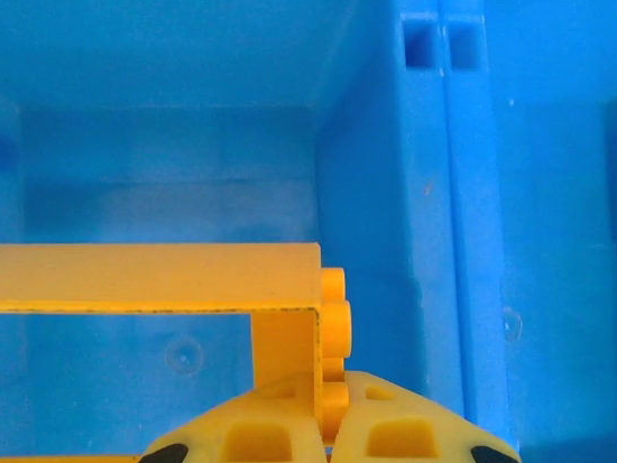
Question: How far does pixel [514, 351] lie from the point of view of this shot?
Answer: 8.3 in

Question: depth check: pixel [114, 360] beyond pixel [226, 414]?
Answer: yes

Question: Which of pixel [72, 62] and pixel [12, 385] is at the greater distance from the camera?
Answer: pixel [12, 385]

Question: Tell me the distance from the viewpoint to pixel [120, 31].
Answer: 5.3 in

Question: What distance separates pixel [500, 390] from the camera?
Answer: 3.8 in

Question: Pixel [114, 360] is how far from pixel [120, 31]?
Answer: 5.1 in

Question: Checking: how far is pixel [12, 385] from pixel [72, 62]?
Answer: 5.0 in

